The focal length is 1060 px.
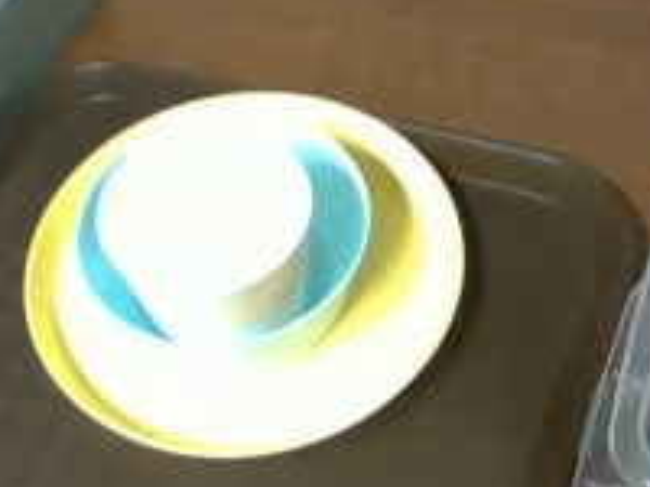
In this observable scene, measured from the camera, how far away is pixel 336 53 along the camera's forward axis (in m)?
0.544

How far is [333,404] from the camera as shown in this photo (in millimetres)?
422

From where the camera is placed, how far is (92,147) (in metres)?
0.516

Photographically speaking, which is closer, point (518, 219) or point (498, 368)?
point (498, 368)

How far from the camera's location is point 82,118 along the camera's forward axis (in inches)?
20.76

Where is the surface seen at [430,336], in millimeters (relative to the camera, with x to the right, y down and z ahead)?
(38, 36, 434)

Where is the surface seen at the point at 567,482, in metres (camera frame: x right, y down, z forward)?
(0.083, 0.085, 0.407)

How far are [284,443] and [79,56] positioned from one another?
0.853 feet

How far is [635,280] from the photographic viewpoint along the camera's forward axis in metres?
0.453

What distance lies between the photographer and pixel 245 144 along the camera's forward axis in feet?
1.287

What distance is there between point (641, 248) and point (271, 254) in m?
0.170

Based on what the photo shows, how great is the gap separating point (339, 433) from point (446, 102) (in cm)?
17.7

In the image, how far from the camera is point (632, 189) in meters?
0.483

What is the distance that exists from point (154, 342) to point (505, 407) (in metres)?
0.134

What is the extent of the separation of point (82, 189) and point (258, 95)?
92 millimetres

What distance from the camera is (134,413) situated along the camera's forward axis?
42.6cm

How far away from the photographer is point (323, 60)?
0.541 meters

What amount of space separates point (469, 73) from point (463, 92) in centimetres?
1.2

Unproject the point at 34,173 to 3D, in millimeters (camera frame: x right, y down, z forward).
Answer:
(-144, -35, 509)

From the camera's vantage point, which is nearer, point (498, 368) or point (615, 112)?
point (498, 368)

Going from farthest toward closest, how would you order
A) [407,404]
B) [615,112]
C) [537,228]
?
[615,112] > [537,228] > [407,404]

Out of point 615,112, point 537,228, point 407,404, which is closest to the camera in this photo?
point 407,404
